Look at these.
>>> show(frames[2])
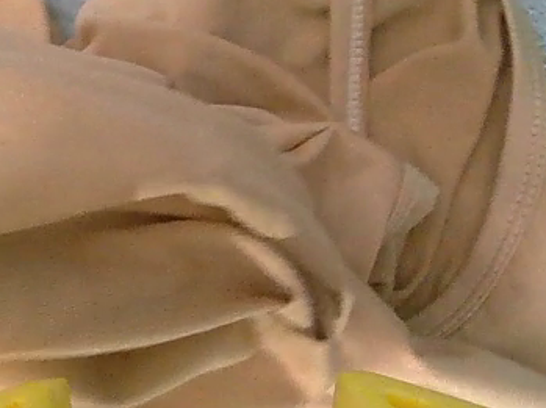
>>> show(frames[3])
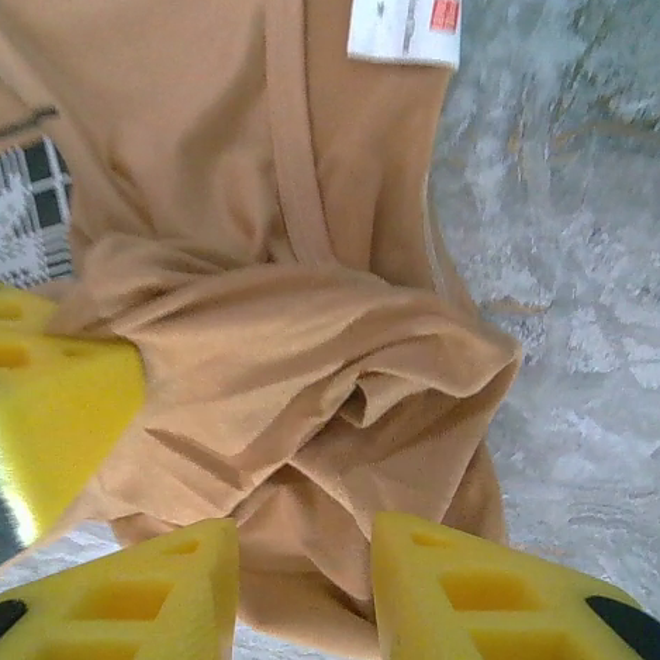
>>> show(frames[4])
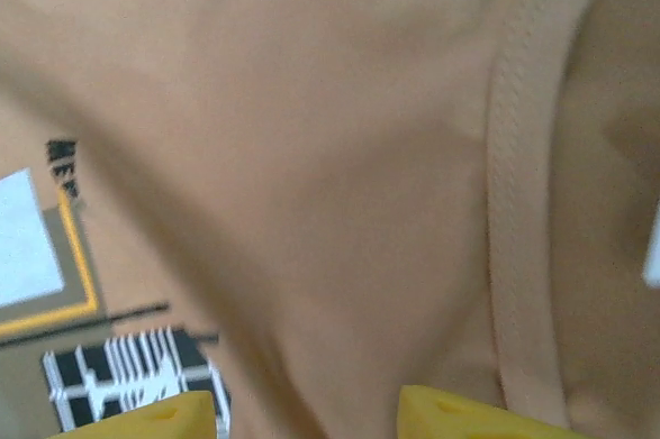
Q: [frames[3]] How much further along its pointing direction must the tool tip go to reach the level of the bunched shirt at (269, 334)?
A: Approximately 37mm.
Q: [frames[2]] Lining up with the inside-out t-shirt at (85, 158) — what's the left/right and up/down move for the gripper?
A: Left: 21mm, up: 27mm.
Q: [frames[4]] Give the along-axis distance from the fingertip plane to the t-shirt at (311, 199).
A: Approximately 43mm.
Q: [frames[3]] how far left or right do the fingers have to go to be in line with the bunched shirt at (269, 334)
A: Left: 7mm.
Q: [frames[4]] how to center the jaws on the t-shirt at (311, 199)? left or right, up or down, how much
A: Right: 2mm, up: 32mm.
